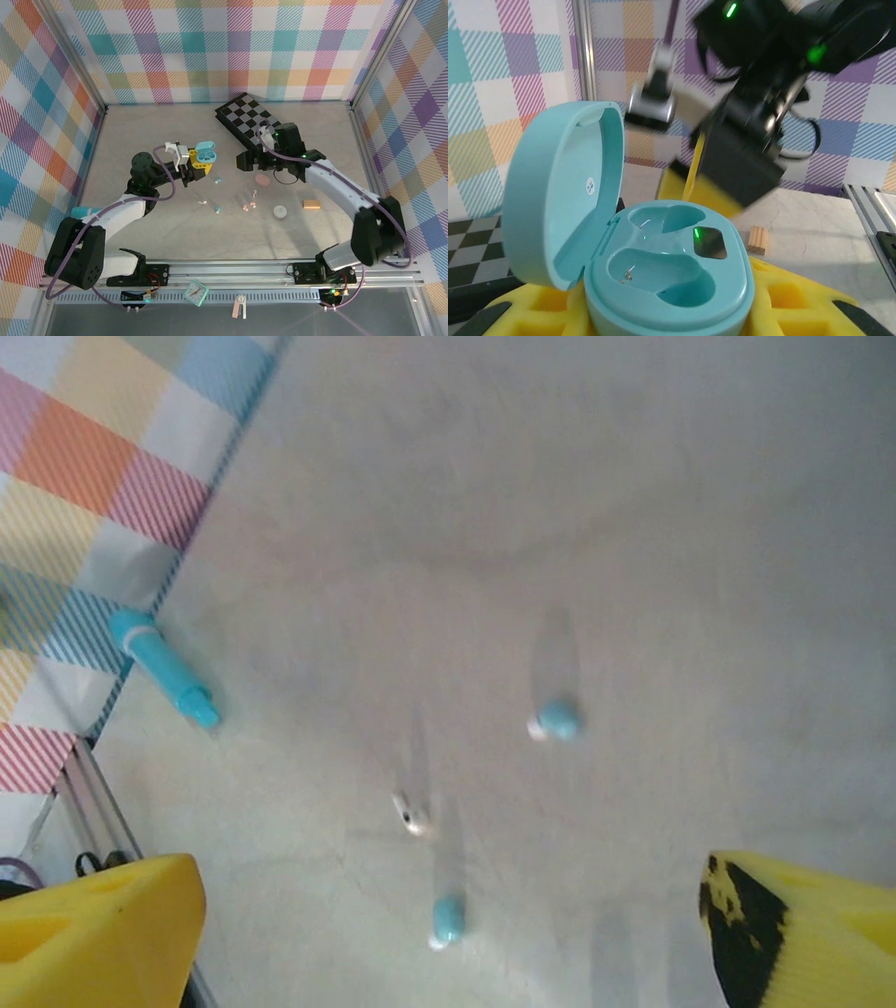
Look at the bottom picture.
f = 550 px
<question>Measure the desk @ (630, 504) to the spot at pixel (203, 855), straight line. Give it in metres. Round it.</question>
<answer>0.41 metres</answer>
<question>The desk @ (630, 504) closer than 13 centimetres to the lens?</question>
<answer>no</answer>
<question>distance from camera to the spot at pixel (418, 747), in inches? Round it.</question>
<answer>13 inches</answer>
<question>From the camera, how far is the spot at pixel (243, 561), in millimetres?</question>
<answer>538 millimetres</answer>
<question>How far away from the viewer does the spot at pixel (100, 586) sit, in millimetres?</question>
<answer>632 millimetres</answer>
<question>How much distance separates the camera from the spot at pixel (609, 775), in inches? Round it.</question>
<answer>10 inches</answer>
